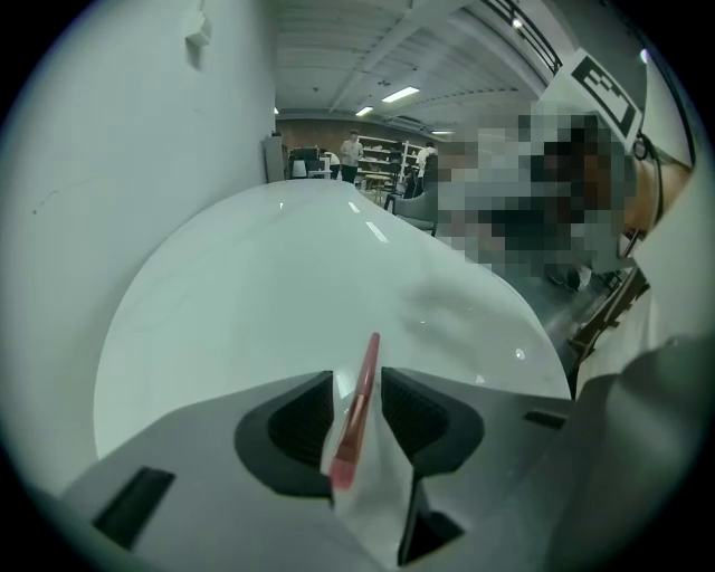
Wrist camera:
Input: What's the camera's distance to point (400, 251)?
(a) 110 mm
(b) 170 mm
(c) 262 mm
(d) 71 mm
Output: (c) 262 mm
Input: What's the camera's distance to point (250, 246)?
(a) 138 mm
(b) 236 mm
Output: (b) 236 mm
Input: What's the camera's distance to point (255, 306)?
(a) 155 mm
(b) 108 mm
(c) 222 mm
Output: (a) 155 mm
